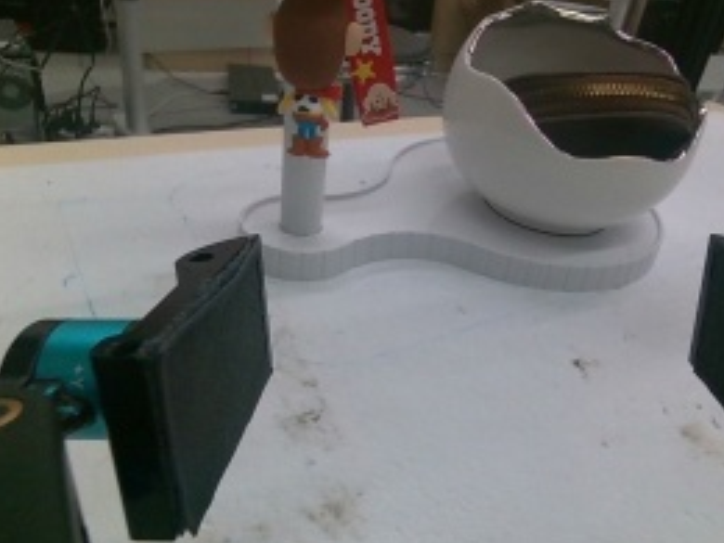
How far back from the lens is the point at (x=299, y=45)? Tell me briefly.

The distance between the lens and the point at (x=299, y=45) is 21.3cm.

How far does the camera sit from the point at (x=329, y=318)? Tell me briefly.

The distance between the lens and the point at (x=329, y=318) is 26.1cm.

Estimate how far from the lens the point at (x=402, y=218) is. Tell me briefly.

The point at (x=402, y=218) has a depth from the camera of 31.3cm.

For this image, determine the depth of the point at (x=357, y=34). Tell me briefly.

Relative to the camera, the point at (x=357, y=34) sits at a depth of 23.2cm.

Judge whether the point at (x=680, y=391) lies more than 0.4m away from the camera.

nope

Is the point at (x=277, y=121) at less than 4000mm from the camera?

yep

